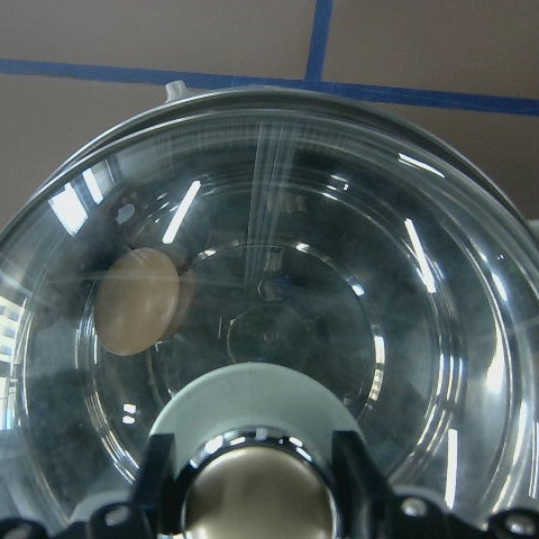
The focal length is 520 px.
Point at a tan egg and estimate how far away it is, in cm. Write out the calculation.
Position in the image: (138, 292)
Edges: (119, 354), (153, 249)
Apparent size = sqrt((153 - 119)^2 + (354 - 249)^2) = 110 px
Actual size: about 5.6 cm
Depth = focal length * actual size / apparent size = 520 * 5.6 / 110 = 26.5 cm
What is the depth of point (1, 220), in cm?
35.2
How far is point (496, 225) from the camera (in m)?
0.181
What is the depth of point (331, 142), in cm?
19.8
